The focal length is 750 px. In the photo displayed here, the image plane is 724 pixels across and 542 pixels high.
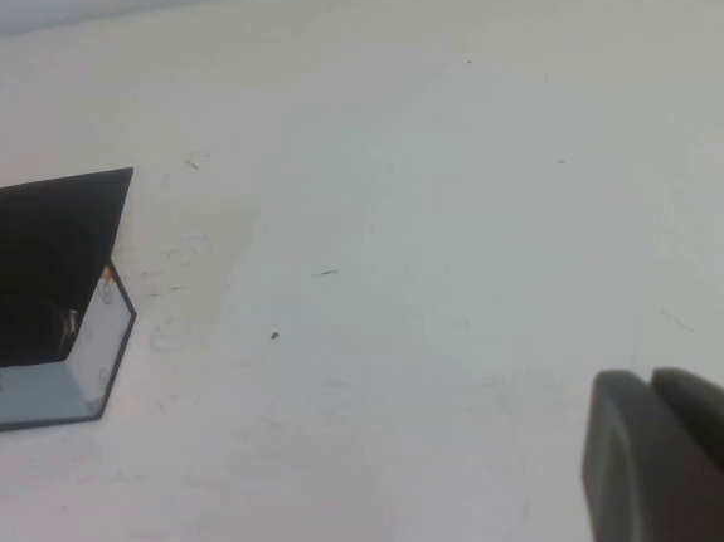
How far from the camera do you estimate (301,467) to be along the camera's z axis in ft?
0.948

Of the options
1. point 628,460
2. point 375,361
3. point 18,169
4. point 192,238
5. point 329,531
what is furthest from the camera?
point 18,169

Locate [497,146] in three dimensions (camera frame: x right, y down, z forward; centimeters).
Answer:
(8.1, -7.4, 45.3)

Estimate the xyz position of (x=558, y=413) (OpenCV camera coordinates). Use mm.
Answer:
(75, 55, 292)

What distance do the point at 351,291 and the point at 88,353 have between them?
0.123 m

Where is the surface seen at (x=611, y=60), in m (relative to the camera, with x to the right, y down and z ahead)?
(0.167, -0.141, 0.517)

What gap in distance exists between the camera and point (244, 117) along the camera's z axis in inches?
20.96

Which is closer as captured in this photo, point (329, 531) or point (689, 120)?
point (329, 531)

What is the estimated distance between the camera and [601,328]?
12.75 inches

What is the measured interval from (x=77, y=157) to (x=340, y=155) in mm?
188

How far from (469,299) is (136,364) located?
156 mm

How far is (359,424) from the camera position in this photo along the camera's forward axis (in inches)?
11.84

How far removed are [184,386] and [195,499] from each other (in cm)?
6.1

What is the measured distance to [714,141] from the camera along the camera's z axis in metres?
0.423

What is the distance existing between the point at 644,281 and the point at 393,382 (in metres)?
0.124

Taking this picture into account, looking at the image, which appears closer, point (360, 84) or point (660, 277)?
point (660, 277)

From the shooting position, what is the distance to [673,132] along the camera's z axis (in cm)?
43.7

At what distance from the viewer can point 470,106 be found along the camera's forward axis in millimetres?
496

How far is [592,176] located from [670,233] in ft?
0.202

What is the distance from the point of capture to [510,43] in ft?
1.851

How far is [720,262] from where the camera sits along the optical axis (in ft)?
1.135

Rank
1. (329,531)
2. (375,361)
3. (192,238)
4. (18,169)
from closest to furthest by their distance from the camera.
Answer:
(329,531)
(375,361)
(192,238)
(18,169)
